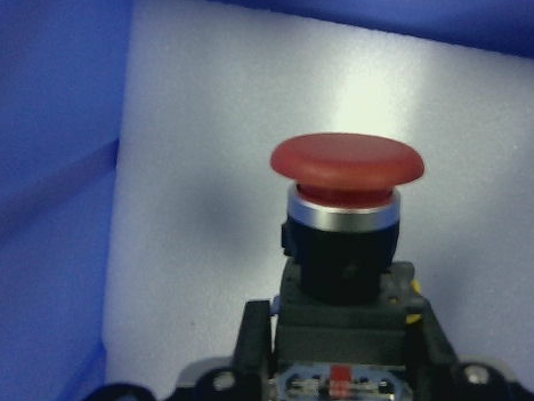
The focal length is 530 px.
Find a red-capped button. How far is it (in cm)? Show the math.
Location: (341, 169)
Edge pixels: (274, 169), (423, 169)
Apparent span = 423 - 274 = 149 px
Actual span ~ 4.0 cm
Distance from the camera = focal length * actual span / apparent span = 530 * 4.0 / 149 = 14.2 cm
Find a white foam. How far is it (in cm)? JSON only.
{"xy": [524, 141], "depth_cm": 18.2}
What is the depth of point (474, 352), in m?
0.197
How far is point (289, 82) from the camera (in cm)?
18.3
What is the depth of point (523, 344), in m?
0.195
